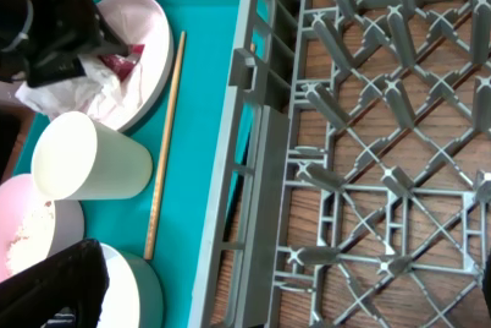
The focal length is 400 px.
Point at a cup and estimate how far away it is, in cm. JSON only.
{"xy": [92, 165], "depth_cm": 32.4}
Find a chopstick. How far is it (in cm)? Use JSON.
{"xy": [181, 48], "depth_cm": 43.9}
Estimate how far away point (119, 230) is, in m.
0.396
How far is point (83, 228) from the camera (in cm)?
41.0
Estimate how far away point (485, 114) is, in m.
0.257
